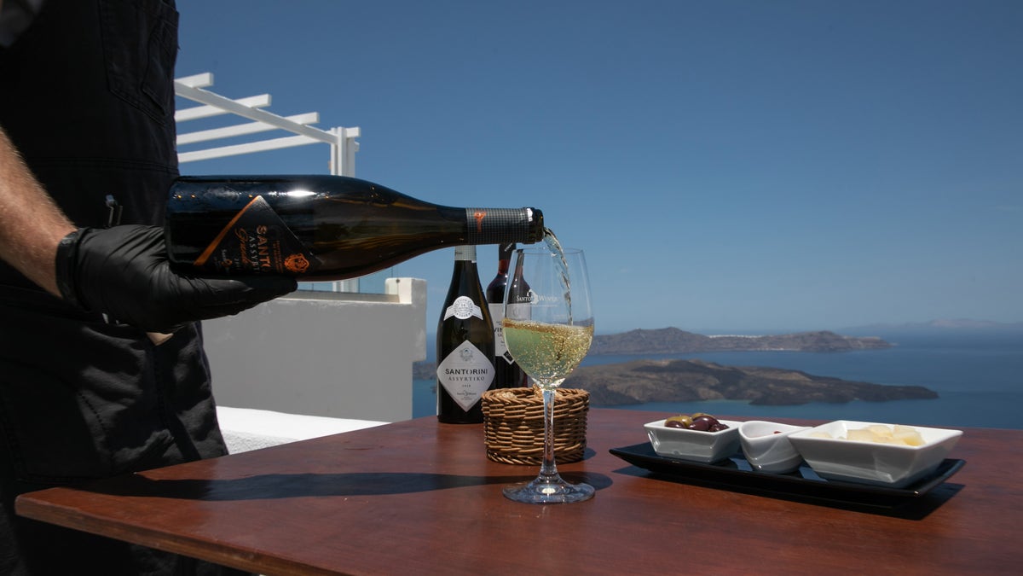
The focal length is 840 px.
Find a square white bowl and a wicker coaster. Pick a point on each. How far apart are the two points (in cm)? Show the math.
Square white bowl: pixel (873, 453), depth ≈ 61.5 cm
Wicker coaster: pixel (528, 424), depth ≈ 78.4 cm
Difference in the image plane ≈ 24.8 cm
Depth difference = 78.4 - 61.5 = 16.9 cm
Straight-line distance = sqrt(difference in the image plane^2 + depth difference^2) = sqrt(24.8^2 + 16.9^2) = 30.0 cm
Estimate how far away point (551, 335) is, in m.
0.689
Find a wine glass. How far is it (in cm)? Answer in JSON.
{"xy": [549, 348], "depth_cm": 68.7}
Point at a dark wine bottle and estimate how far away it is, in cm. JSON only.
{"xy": [321, 224], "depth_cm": 71.5}
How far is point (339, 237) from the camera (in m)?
0.730
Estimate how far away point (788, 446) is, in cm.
66.2
